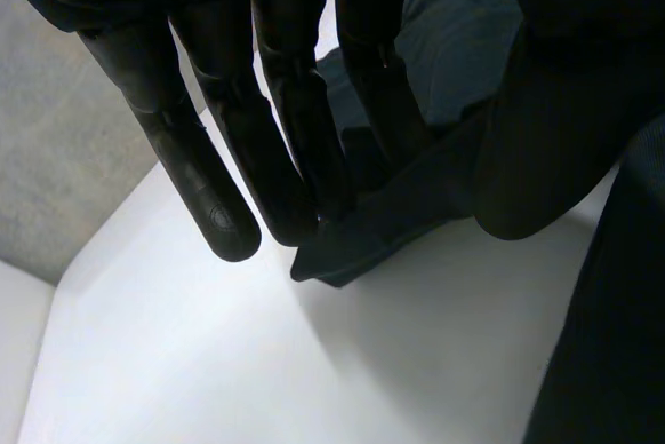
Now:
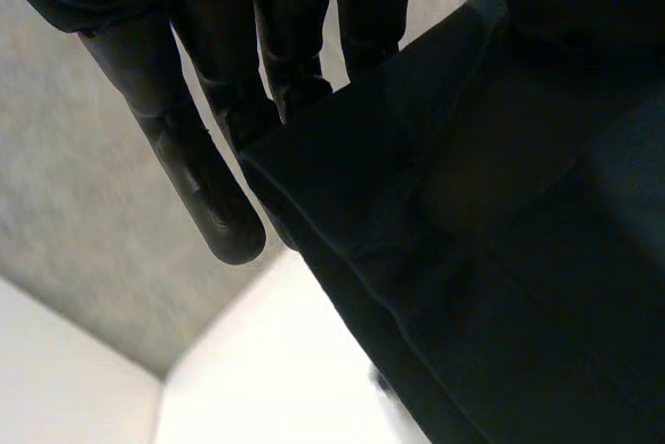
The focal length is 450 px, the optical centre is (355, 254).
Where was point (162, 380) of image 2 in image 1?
[55, 284]
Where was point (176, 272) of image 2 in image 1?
[57, 147]
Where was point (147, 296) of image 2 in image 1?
[20, 179]
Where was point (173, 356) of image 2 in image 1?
[69, 257]
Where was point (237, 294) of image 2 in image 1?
[144, 176]
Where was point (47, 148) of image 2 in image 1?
out of view
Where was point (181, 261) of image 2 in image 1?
[61, 131]
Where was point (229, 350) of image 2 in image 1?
[133, 241]
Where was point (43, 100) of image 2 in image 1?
out of view
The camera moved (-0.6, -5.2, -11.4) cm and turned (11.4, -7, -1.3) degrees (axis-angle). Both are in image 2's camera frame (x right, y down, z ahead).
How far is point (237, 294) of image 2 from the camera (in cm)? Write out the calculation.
In image 1: (144, 176)
Lens distortion: small
With the camera's turn undone = (144, 176) rotated by (-11.4, 7, 1.3) degrees = (211, 264)
Shift in y = 264 - 294 = -30 px
Pixels from centre = 264 - 254 = 10 px
Depth = (focal length × move down - pixels from centre × move ahead) / shift = (450 × (-5.2) - 10 × (-11.4)) / (-30) = (-2340 - (-114)) / (-30) = -2226 / (-30) = 74.2 cm
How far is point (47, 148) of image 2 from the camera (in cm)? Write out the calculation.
In image 1: out of view, so can't triangulate
Depth ≈ 59.8 cm
